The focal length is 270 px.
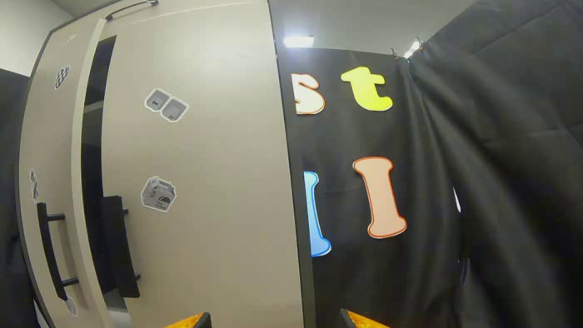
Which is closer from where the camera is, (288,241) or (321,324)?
(288,241)

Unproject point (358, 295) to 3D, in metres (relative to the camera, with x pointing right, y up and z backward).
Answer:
(0.222, -0.460, -0.727)

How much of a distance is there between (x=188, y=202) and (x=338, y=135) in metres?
0.693

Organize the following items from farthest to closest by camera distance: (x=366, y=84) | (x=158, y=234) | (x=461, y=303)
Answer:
(x=366, y=84)
(x=461, y=303)
(x=158, y=234)

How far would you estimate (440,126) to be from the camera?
2.848 ft

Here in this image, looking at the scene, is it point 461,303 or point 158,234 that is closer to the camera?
point 158,234

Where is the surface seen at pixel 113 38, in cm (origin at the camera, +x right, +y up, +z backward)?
(-29.2, 26.3, -33.4)

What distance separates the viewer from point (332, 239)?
770 mm

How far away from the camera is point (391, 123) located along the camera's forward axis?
939 millimetres

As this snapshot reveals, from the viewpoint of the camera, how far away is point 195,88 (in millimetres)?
314

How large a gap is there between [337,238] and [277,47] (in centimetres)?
64.0

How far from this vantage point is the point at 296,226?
30.0cm

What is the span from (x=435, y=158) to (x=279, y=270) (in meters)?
0.804

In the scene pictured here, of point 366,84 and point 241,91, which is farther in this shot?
point 366,84

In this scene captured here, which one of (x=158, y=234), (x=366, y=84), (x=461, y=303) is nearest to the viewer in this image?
(x=158, y=234)

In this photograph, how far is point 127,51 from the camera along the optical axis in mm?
323

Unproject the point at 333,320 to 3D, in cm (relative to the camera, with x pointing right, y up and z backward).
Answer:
(14.5, -55.3, -70.2)

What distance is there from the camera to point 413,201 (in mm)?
824

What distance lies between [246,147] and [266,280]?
0.597 ft

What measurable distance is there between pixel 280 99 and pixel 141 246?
0.270 meters

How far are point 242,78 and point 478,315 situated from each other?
0.988m

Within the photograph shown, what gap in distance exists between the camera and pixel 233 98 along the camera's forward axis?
315 millimetres

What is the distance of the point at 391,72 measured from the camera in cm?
105.2
